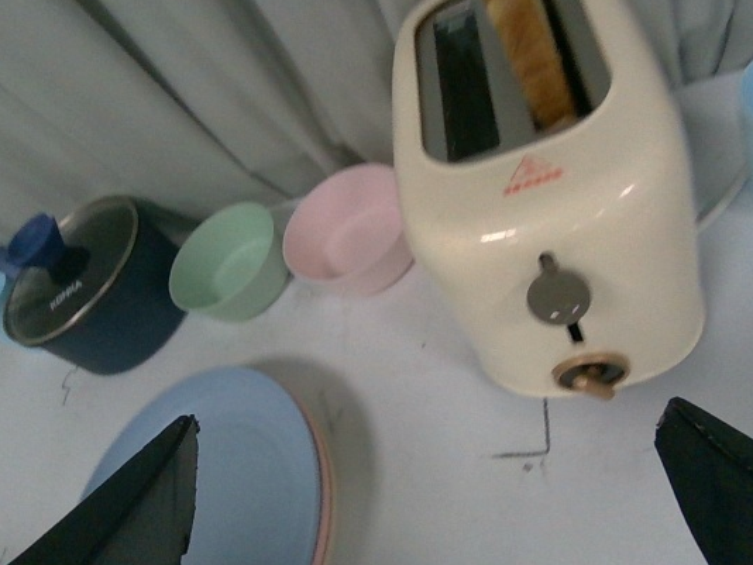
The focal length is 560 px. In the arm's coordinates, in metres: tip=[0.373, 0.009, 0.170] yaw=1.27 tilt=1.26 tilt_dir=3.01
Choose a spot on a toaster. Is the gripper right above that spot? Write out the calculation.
Toaster: at (549, 188)
Where the gripper would land: below the image
Gap right in the image ≈ 0.035 m
Gap up in the image ≈ 0.130 m
Image right, in the arm's axes = (cos(yaw), sin(yaw)) = (cos(1.27), sin(1.27)) = (0.296, 0.955)
Image up, in the arm's axes = (-sin(yaw), cos(yaw)) = (-0.955, 0.296)
Move = gap right * image right + gap up * image up = 0.035 * (0.296, 0.955) + 0.130 * (-0.955, 0.296) = (-0.114, 0.072) m
Target = tip + move = (0.373, 0.009) + (-0.114, 0.072) = (0.259, 0.081) m
Distance to move = sqrt((-0.114)^2 + 0.072^2) = 0.135 m
Lined up (within 0.02 m)? 0.135 >= 0.02, so no
